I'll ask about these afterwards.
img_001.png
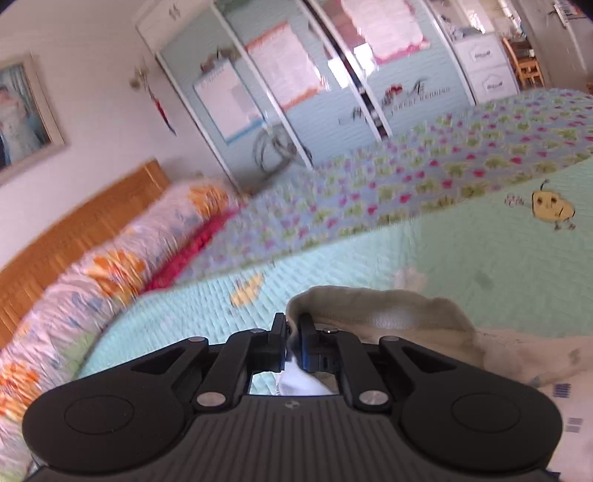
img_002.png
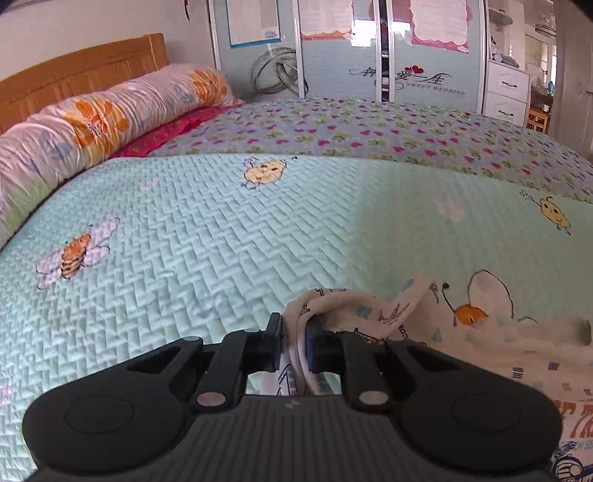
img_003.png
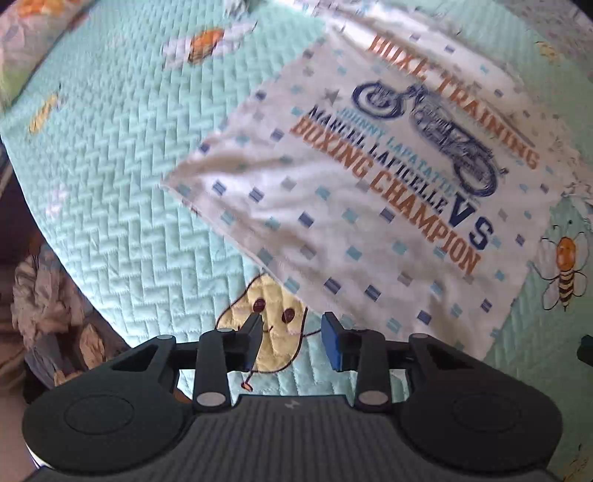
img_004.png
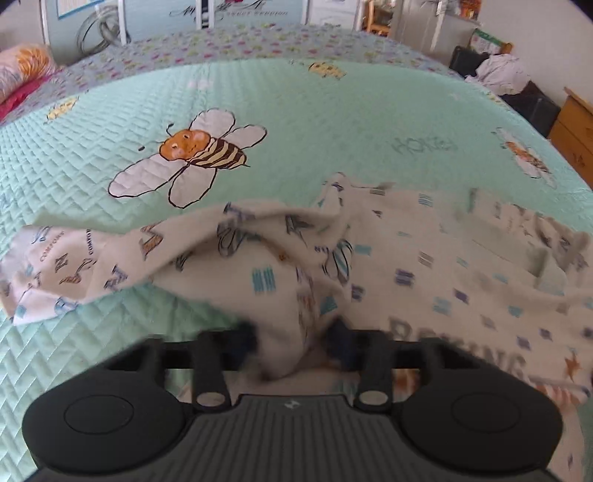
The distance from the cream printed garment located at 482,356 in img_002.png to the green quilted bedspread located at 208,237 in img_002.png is 13.6 inches.
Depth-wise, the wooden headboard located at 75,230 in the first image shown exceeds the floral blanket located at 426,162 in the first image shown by 14.9 inches.
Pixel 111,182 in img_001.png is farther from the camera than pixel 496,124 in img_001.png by 29.6 inches.
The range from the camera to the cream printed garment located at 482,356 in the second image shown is 7.1 inches.
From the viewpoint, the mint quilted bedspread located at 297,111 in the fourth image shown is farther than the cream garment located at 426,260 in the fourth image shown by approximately 6.0 inches.
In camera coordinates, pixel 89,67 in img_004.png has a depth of 24.0 inches.
